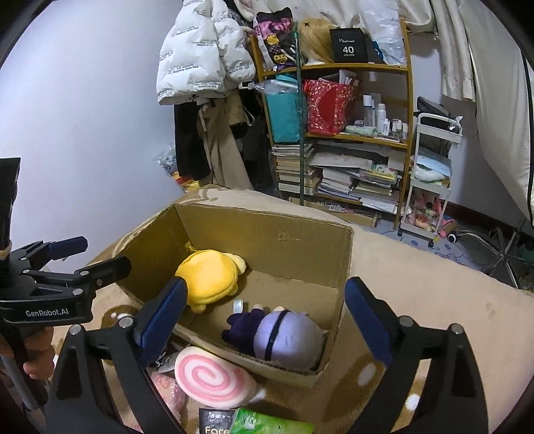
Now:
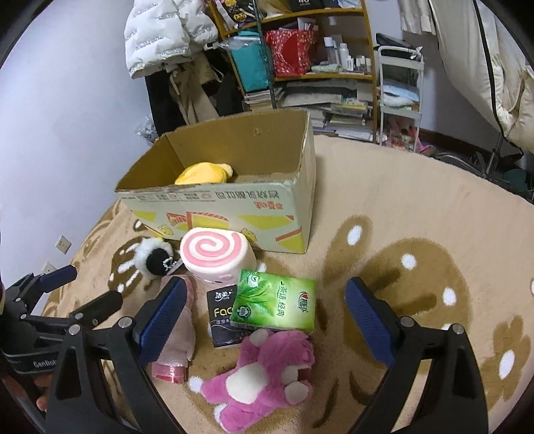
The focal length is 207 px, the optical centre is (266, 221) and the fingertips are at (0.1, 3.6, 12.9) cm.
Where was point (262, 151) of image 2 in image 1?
[285, 256]
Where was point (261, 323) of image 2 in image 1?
out of view
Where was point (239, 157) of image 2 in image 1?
[256, 253]
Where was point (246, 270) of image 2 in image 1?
[244, 409]
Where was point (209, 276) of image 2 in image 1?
[203, 403]
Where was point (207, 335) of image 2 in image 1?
out of view
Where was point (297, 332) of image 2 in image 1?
out of view
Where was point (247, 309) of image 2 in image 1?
out of view
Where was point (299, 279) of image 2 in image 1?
[298, 422]
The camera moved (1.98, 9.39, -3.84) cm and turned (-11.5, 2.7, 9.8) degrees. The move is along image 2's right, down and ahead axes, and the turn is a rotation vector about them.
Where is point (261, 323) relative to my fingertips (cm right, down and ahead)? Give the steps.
Same point in image 1: out of view, so can't triangulate
Depth by eye: about 16.0 cm
Right of the camera: about -0.4 cm
Down from the camera: about 8.7 cm
From the fingertips = (right, down, depth) - fingertips = (-0.4, 8.7, 16.0) - (0.1, 3.6, 12.9) = (-0.5, 5.1, 3.1) cm
Is that point where the fingertips would close? no
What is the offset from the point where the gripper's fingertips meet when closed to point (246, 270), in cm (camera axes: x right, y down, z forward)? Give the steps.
Same point in image 1: (244, 409)
Lens distortion: too large to triangulate
Depth by eye: about 19.4 cm
Right of the camera = (x - centre x) * depth / focal length = (246 - 266) * 19.4 / 207 = -1.9 cm
Down from the camera = (y - centre y) * depth / focal length = (270 - 221) * 19.4 / 207 = 4.6 cm
From the fingertips = (right, down, depth) - fingertips = (-1.9, 4.6, 19.4) - (0.1, 3.6, 12.9) = (-2.0, 1.0, 6.5) cm
Is that point where the fingertips would close? no
